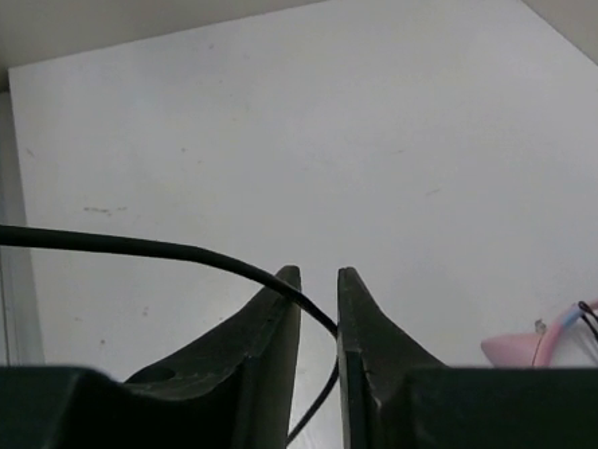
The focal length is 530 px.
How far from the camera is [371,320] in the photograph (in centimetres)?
10.0

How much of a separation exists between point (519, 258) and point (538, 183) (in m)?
0.10

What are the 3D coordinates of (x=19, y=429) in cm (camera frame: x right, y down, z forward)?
(-1.6, 1.2, 3.2)

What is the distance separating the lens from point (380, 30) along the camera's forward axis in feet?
2.28

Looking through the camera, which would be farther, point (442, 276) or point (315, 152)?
point (315, 152)

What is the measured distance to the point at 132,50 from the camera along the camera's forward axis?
671 millimetres

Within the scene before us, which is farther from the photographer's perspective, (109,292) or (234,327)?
(109,292)

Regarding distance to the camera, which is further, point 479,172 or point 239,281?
point 479,172

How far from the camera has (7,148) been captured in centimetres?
58.3

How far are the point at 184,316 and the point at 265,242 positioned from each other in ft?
0.32

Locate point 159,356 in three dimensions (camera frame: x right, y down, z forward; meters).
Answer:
(-0.111, 0.106, 0.432)

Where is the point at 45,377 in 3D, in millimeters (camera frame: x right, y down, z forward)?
(-16, 10, 35)

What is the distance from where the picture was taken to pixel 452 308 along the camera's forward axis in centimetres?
45.0

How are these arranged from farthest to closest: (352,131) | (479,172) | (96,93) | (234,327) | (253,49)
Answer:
1. (253,49)
2. (96,93)
3. (352,131)
4. (479,172)
5. (234,327)

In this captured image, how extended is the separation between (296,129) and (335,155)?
57mm

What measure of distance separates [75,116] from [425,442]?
63.7 centimetres

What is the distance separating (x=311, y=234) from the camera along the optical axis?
0.50m

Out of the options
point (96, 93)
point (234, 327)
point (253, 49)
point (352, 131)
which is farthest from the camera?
point (253, 49)

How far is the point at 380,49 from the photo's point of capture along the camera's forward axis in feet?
2.20

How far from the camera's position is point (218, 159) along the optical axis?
0.56 m

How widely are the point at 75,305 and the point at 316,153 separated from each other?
0.890 ft

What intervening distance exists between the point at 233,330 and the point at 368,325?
0.03 meters

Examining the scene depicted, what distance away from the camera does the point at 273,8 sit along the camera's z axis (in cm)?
71.5
